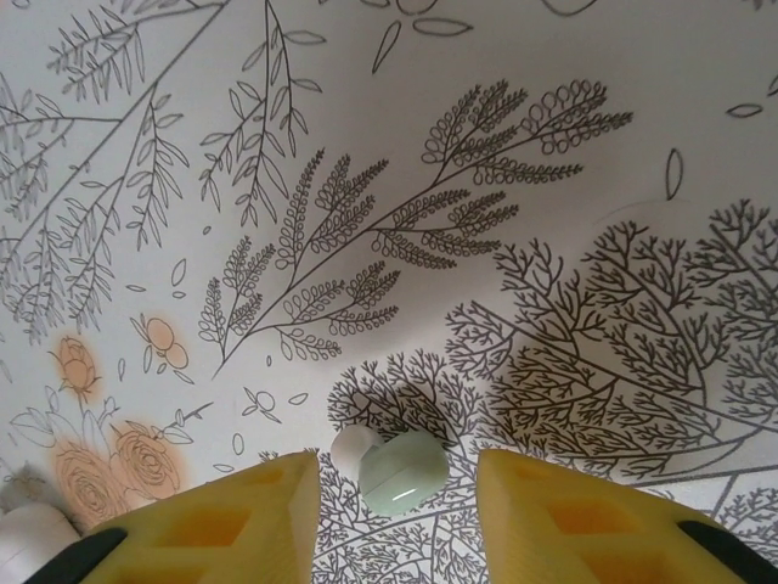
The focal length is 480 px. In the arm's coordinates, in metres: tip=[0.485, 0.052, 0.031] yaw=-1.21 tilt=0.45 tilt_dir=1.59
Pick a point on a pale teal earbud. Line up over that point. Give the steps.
Pale teal earbud: pixel (398, 473)
Going straight down, the gripper lands at: (405, 462)
Error right in the picture ~ -0.001 m
Error up in the picture ~ -0.002 m
Picture right, in the arm's axes = (cos(yaw), sin(yaw)) = (cos(-1.21), sin(-1.21)) = (0.353, -0.936)
Picture up, in the arm's axes = (-sin(yaw), cos(yaw)) = (0.936, 0.353)
Move = error right * picture right + error up * picture up = -0.001 * (0.353, -0.936) + (-0.002) * (0.936, 0.353) = (-0.002, 0.000) m
Target = tip + move = (0.485, 0.052) + (-0.002, 0.000) = (0.483, 0.052) m
Distance to move = sqrt((-0.002)**2 + 0.000**2) = 0.002 m
Lined up already (within 0.02 m)? 0.002 < 0.02, so yes
